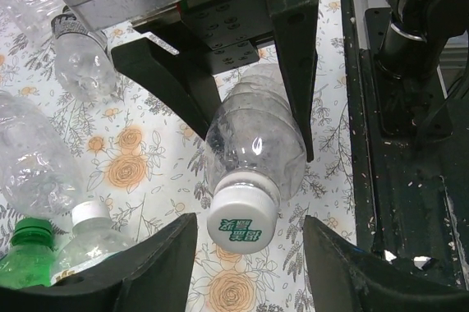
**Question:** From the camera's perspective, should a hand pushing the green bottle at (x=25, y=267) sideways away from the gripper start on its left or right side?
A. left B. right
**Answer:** B

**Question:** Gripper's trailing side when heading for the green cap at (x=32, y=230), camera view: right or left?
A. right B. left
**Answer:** A

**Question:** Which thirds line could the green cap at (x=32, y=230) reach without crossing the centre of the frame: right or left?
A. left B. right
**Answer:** A

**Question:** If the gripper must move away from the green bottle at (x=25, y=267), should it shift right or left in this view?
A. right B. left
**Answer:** A

